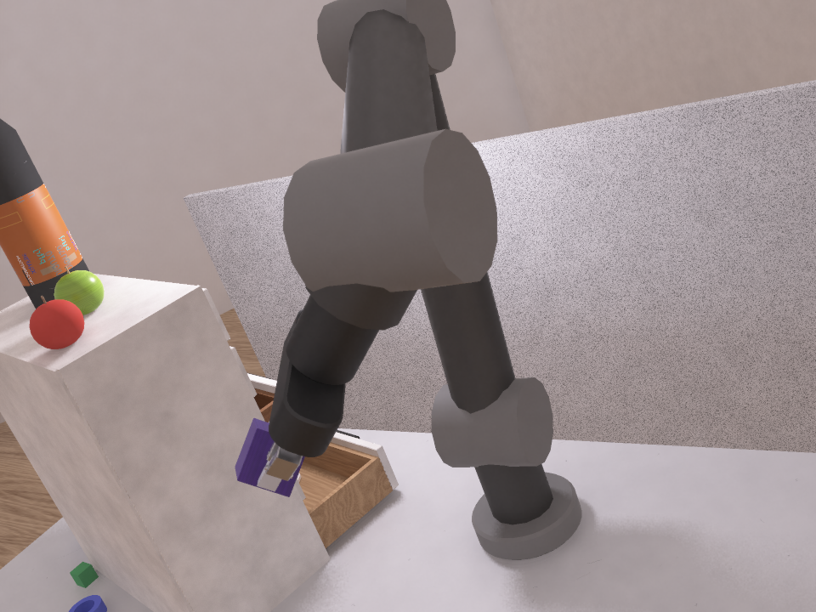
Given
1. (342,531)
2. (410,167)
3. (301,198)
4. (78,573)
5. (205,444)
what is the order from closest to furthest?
(410,167)
(301,198)
(205,444)
(342,531)
(78,573)

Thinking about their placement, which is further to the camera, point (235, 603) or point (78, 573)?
point (78, 573)

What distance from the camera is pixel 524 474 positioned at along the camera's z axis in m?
1.125

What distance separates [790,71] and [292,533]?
2715mm

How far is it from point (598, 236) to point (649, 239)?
3.23 inches

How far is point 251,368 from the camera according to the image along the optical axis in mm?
3766

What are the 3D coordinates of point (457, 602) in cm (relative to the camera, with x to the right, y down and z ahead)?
(6.0, 35.7, 111.3)

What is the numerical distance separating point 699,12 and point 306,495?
9.078 feet

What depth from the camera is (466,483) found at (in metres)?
1.332

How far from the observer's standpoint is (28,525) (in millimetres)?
3185

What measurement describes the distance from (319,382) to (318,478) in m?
0.791

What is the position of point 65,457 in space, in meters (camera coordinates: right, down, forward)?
(-0.446, 0.198, 1.205)

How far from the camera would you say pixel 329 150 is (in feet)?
14.982

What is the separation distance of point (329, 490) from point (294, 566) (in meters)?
0.192

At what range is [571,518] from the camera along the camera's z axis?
1.143 metres

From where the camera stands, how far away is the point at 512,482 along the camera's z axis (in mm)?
1124

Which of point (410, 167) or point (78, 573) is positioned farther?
point (78, 573)

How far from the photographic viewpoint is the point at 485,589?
3.663ft

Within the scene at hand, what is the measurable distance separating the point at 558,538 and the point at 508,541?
2.43 inches

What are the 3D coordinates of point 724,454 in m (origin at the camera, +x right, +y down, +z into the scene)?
(0.408, 0.191, 1.190)

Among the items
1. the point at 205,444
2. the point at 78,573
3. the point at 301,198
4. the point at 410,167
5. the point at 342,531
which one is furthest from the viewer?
the point at 78,573

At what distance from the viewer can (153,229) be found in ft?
14.106

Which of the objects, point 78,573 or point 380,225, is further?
point 78,573
